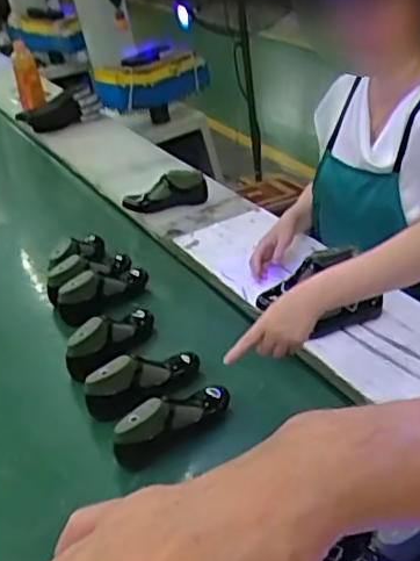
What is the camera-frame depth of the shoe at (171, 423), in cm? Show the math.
Edges: (113, 453), (226, 388)
Actual size across the view ≈ 20.2 cm
Size in pixels = √((226 - 113)² + (453 - 388)²) = 130 px
Focal length ≈ 670 px
Distance = focal length × actual size / size in pixels = 670 × 20.2 / 130 = 104.1 cm
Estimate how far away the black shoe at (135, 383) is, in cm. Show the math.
Edges: (87, 408), (197, 355)
Actual size across the view ≈ 20.9 cm
Size in pixels = √((197 - 87)² + (408 - 355)²) = 122 px
Distance = focal length × actual size / size in pixels = 670 × 20.9 / 122 = 114.8 cm
